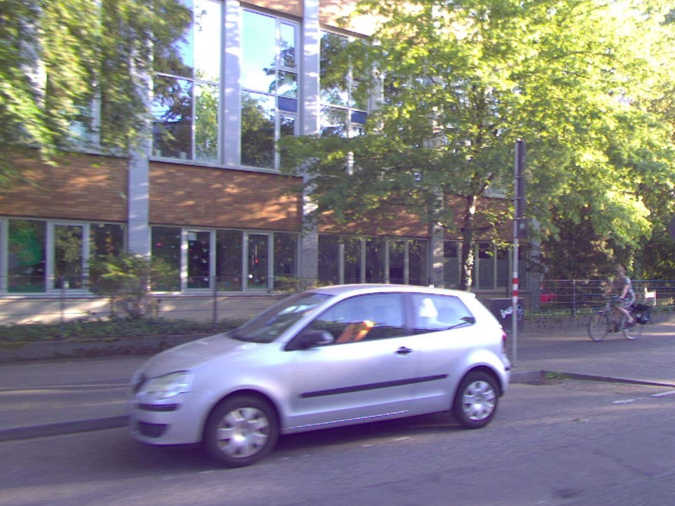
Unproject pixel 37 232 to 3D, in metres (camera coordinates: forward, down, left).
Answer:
(16.35, -0.54, 8.52)

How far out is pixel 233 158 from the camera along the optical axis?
15.2 meters

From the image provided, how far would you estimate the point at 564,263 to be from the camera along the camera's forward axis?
17451mm

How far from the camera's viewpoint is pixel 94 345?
964 cm

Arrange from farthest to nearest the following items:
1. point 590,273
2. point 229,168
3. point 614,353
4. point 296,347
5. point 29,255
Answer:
point 590,273, point 229,168, point 29,255, point 614,353, point 296,347

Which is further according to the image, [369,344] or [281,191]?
[281,191]

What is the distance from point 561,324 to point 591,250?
331 centimetres

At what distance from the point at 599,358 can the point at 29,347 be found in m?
9.77

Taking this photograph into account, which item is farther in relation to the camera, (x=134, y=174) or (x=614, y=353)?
(x=134, y=174)

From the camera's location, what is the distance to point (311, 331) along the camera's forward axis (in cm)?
486

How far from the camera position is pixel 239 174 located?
1516 cm

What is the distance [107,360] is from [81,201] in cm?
546

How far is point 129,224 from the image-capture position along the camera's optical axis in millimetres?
13862

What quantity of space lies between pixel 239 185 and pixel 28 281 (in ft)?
17.8

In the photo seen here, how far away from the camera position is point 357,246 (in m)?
20.8

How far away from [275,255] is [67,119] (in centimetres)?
1089

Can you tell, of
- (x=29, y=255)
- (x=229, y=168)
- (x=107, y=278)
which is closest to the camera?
(x=107, y=278)

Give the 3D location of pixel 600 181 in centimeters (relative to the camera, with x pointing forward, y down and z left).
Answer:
(1408, -189, -720)

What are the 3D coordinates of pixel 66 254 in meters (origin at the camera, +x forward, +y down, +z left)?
(16.64, 0.05, 7.90)

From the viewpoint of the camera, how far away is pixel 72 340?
9550mm

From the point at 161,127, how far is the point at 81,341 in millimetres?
4430

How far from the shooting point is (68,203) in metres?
13.4

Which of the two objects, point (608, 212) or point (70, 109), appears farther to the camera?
point (608, 212)
